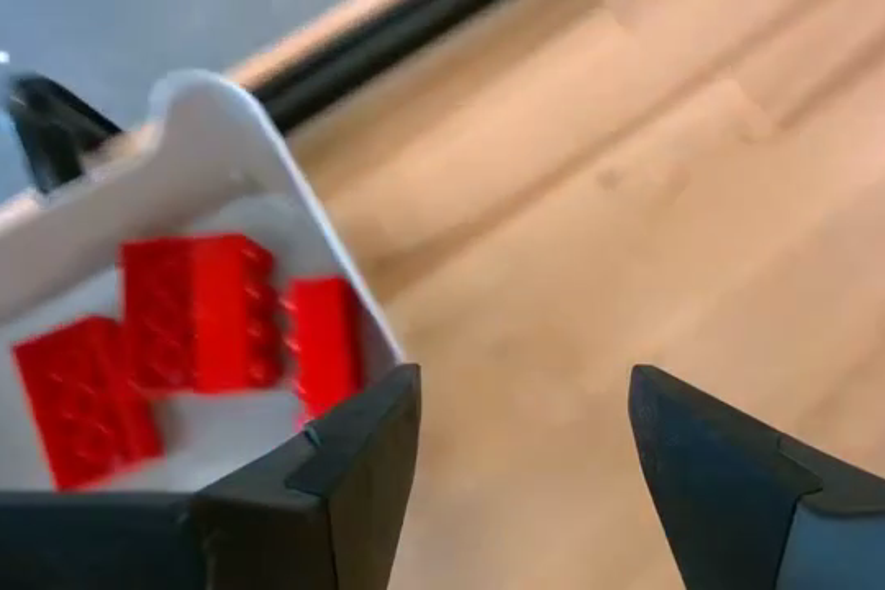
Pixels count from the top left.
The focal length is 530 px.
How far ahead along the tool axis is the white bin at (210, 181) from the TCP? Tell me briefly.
Something like 130 mm.
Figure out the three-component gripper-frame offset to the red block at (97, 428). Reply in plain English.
To get to the red block at (97, 428): 164 mm to the left, 63 mm down and 80 mm forward.
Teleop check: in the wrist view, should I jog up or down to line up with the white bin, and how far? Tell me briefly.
Estimate: 26 mm up.
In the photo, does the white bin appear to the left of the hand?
Yes.
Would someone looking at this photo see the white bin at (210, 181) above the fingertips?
Yes.
